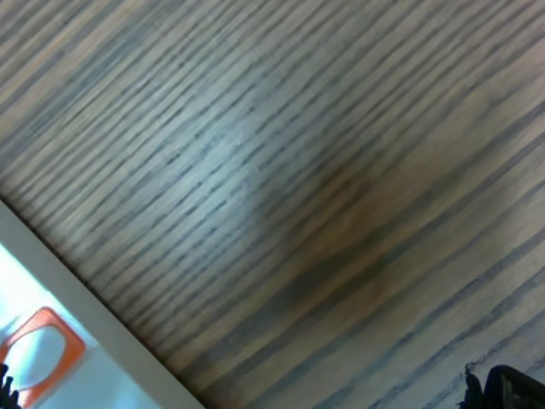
sensor-to-surface at (190, 239) distance - 13.5 centimeters
line length the surface at (405, 293) to the surface at (190, 239) - 6.1 centimeters
the surface at (391, 406) distance from viewpoint - 13.3 centimeters
the surface at (60, 215) camera distance - 13.7 centimeters
the surface at (185, 102) to the surface at (502, 103) straight line - 8.5 centimeters
the surface at (405, 293) depth estimate - 13.2 centimeters
range to the surface at (185, 102) - 13.4 centimeters
measured depth of the surface at (502, 103) - 13.0 centimeters
